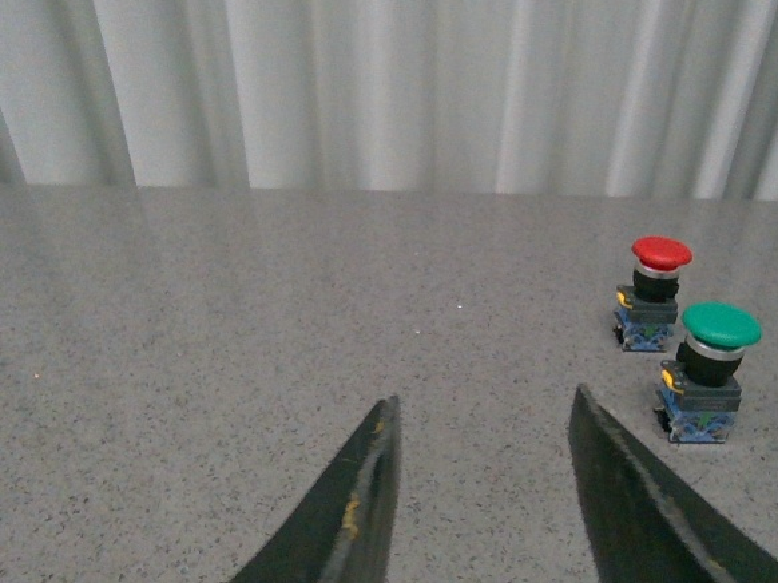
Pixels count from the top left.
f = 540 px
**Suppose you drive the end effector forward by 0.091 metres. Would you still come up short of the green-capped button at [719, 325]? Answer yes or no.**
Yes

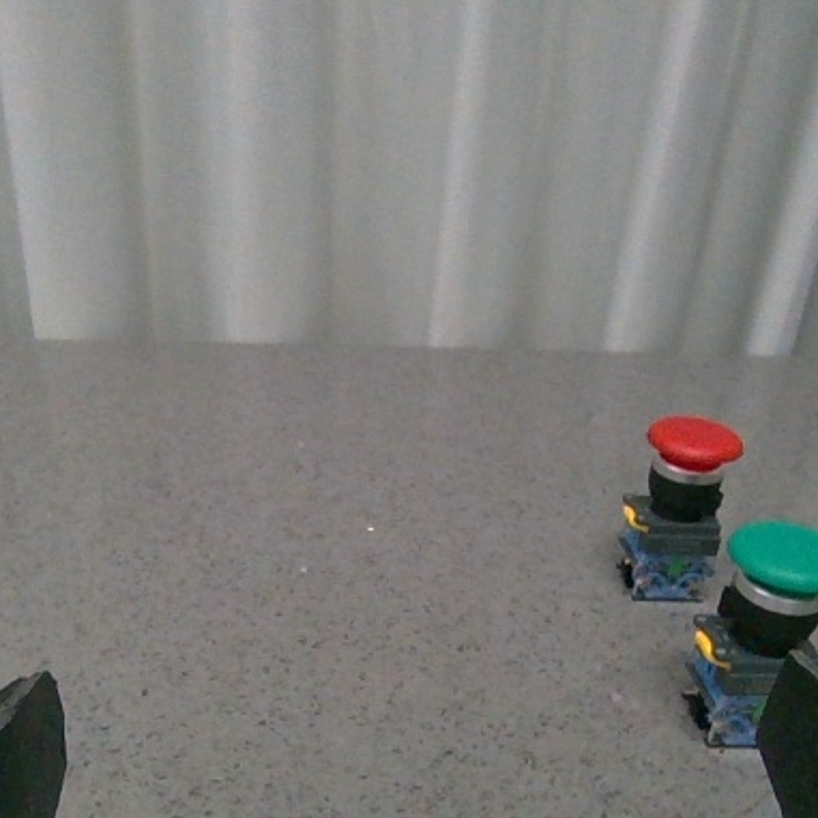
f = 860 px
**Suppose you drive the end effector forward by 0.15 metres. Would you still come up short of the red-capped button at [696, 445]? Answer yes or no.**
Yes

